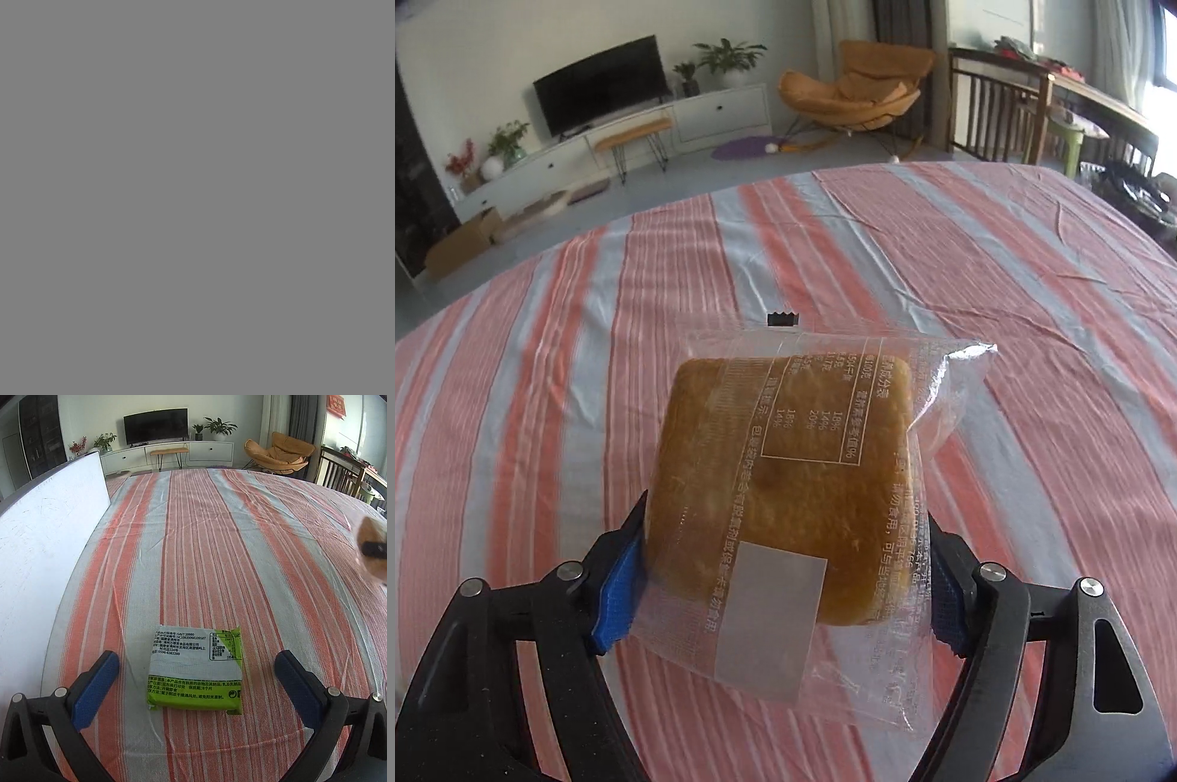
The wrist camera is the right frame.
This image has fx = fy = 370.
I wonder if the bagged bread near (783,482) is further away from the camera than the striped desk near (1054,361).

no

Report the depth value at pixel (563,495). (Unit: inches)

6.1in

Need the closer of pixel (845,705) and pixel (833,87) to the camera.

pixel (845,705)

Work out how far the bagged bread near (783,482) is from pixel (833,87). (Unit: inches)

85.5in

